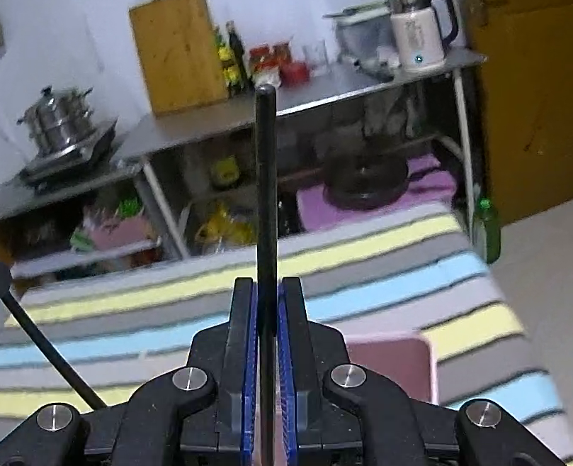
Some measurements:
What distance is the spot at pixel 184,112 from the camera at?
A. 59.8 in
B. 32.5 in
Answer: A. 59.8 in
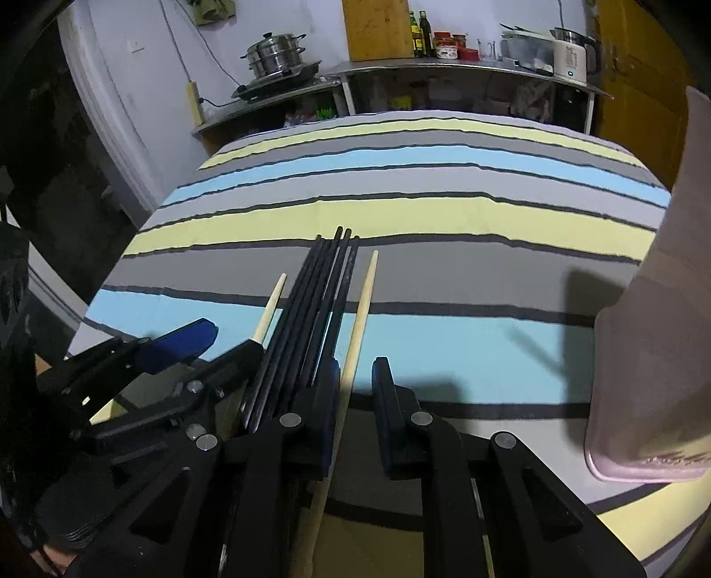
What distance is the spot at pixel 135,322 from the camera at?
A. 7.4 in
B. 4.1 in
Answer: A. 7.4 in
